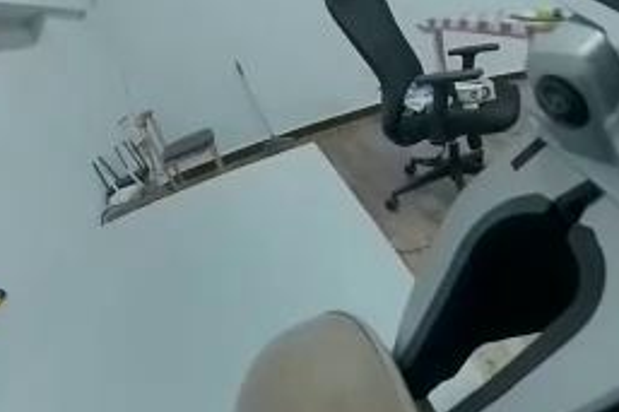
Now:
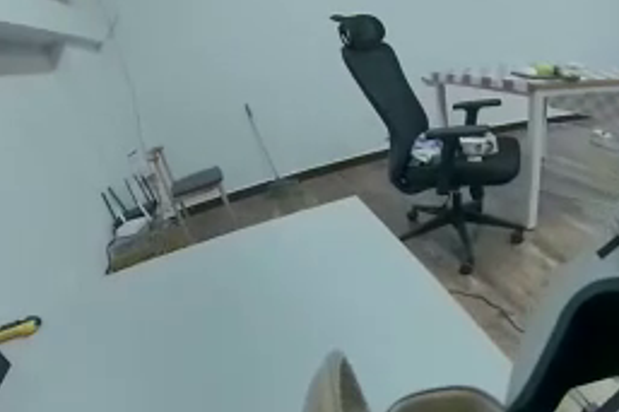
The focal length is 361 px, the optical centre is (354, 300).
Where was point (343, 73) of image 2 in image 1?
[328, 22]
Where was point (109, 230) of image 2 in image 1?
[102, 199]
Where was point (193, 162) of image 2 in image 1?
[185, 125]
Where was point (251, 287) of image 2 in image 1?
[192, 244]
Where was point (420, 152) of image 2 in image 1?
[413, 101]
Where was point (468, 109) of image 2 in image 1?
[465, 55]
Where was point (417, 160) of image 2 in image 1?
[410, 109]
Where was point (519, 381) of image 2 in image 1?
[407, 331]
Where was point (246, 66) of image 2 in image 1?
[234, 22]
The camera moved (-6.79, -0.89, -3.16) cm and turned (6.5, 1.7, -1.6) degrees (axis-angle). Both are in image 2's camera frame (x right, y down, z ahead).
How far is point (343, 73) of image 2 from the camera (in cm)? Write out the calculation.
In image 1: (328, 22)
Lens distortion: too large to triangulate
Depth by eye ≈ 255.2 cm
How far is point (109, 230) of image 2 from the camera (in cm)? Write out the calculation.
In image 1: (102, 199)
Lens distortion: too large to triangulate
Depth by eye ≈ 177.9 cm
